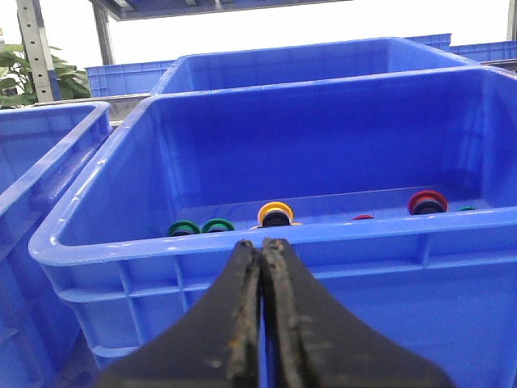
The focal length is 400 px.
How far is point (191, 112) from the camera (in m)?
0.49
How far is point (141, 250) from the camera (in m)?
0.20
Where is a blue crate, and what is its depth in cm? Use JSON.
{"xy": [241, 69], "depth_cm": 79.2}
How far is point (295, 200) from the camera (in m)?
0.54
